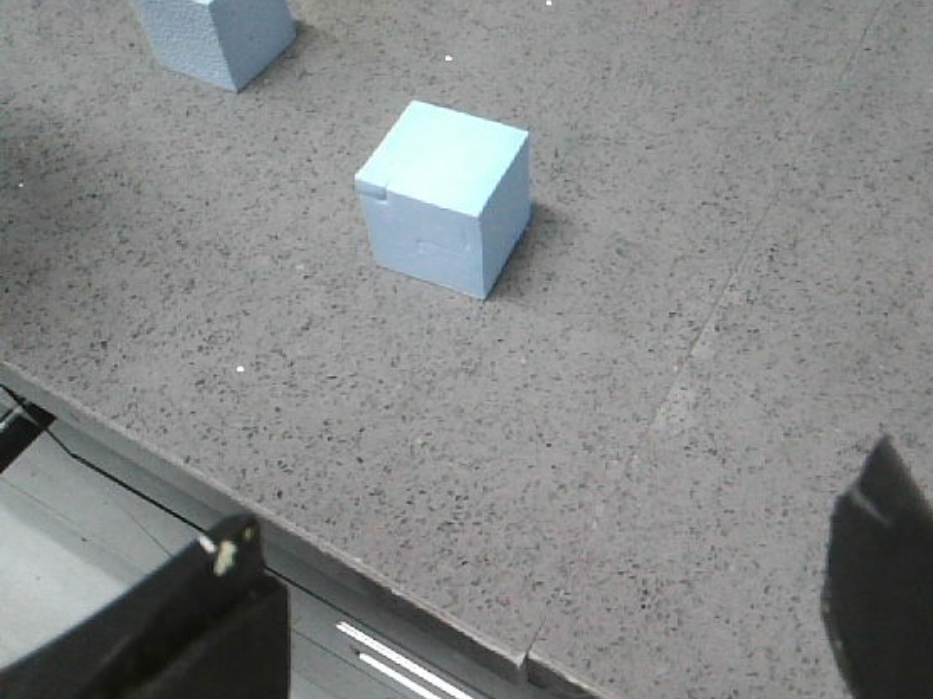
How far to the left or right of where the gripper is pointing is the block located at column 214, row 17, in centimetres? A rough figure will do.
left by 18 centimetres
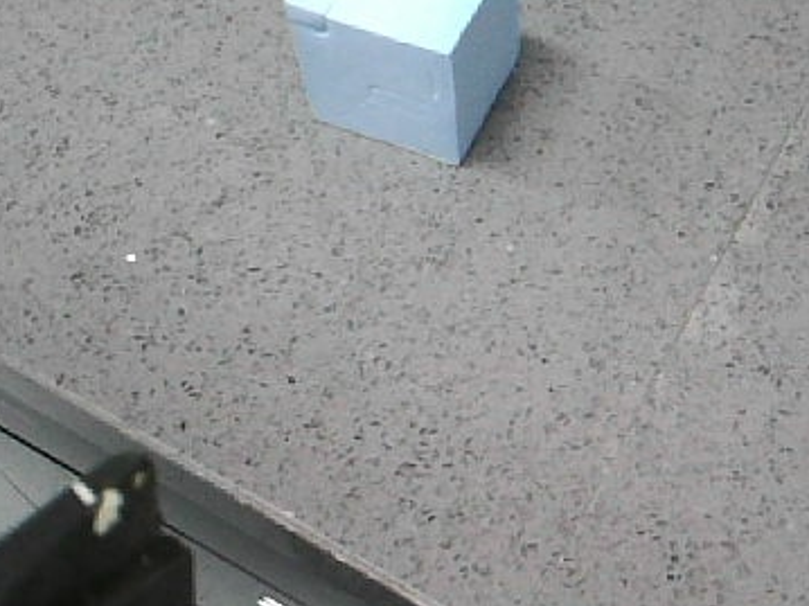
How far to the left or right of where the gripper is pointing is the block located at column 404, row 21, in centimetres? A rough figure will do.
left by 4 centimetres
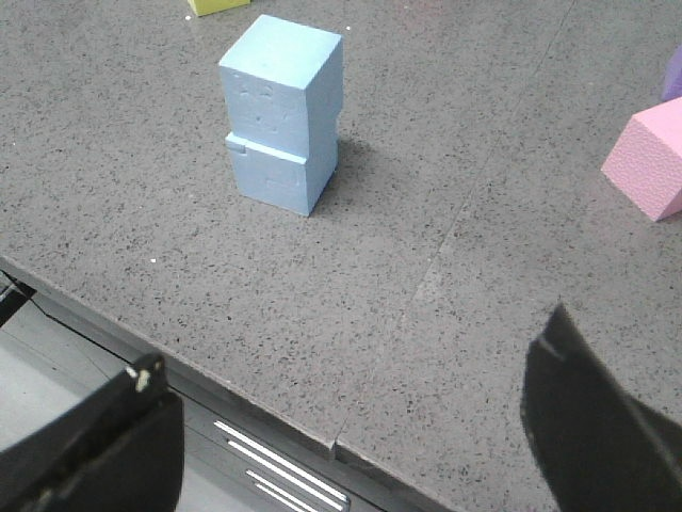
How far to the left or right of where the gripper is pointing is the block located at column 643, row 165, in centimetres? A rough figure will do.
right by 22 centimetres
